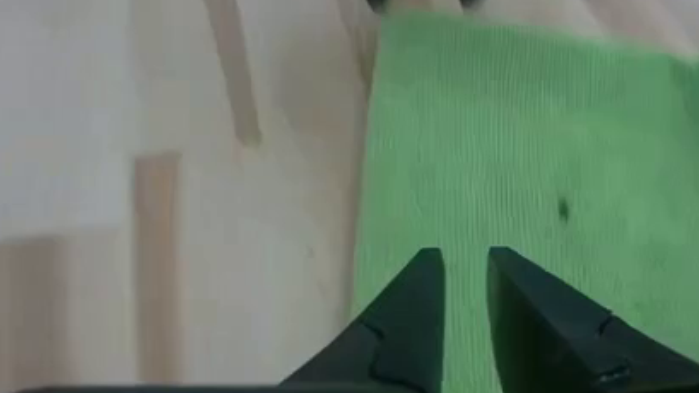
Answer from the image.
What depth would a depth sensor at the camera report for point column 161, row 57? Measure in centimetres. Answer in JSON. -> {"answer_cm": 22.5}
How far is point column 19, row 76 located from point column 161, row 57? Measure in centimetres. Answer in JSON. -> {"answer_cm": 4.8}
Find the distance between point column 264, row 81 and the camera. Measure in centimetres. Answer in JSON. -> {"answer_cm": 22.5}
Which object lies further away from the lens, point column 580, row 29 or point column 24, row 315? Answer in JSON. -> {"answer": "point column 580, row 29"}
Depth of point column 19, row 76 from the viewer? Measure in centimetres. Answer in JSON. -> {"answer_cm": 21.2}
